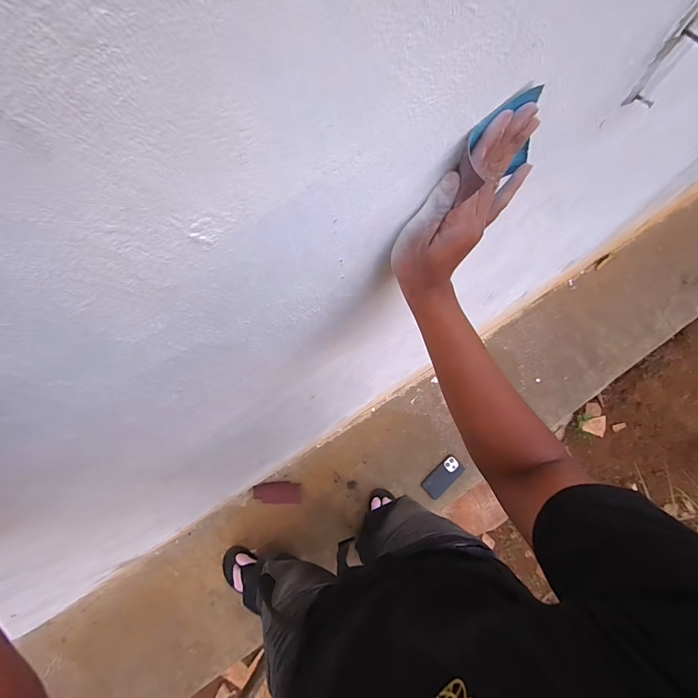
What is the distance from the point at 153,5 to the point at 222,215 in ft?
0.318

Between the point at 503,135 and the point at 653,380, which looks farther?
the point at 653,380

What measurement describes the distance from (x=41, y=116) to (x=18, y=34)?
2.4 centimetres

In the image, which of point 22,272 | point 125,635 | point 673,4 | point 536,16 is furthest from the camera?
point 125,635

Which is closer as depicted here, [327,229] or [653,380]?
[327,229]

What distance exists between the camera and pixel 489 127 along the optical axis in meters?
0.277

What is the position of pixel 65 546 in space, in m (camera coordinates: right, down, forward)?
(-0.447, 0.313, 0.617)

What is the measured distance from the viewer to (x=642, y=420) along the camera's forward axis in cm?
186.5

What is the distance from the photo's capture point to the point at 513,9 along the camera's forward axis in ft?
0.658

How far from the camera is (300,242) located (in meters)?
0.276

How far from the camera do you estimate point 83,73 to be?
127 mm

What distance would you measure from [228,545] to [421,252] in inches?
55.78

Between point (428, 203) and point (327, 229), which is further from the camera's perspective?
point (428, 203)

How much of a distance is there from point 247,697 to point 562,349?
165.6 cm

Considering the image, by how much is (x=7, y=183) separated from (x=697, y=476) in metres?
2.565

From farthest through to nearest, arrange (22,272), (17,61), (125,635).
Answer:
(125,635) → (22,272) → (17,61)

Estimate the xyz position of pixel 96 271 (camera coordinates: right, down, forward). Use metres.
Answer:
(-0.127, -0.039, 0.197)

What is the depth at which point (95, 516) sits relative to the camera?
0.570m

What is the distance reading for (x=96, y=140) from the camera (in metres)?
0.146

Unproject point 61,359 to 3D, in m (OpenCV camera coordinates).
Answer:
(-0.175, 0.006, 0.239)

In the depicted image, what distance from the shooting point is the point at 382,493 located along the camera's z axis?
1.421 m

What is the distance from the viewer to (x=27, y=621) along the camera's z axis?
1.039 m

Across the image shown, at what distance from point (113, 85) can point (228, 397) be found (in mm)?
370
